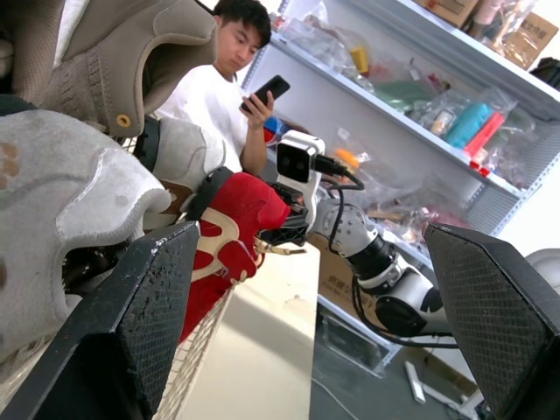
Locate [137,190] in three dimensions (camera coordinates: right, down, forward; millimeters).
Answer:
(-48, -6, 115)

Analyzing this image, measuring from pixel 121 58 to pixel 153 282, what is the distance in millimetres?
191

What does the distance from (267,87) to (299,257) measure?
1.986ft

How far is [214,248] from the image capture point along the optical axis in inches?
9.57

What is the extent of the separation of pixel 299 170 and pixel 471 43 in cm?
125.9

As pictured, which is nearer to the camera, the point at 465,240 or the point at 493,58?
the point at 465,240

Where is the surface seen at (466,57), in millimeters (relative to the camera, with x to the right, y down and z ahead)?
(735, -603, 1372)

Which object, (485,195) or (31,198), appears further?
(485,195)

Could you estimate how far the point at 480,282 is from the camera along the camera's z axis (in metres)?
0.076

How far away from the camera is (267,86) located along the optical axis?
42.52 inches

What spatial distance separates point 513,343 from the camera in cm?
6.6

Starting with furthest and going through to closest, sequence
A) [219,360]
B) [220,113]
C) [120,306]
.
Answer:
[220,113] > [219,360] > [120,306]

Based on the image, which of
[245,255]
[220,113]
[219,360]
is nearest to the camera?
[245,255]

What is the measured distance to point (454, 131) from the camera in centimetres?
141.8

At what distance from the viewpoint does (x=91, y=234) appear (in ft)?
0.331

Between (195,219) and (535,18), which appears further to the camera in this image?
(535,18)

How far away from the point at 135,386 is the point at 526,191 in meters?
1.686

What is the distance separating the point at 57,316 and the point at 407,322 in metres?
0.417

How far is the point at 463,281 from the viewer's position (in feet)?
0.276

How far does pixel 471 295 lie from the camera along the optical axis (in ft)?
0.264

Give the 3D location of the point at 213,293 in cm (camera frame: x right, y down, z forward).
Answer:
(-4.8, 5.9, 23.9)

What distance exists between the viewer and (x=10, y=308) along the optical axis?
9.3cm

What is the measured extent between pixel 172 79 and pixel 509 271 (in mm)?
272
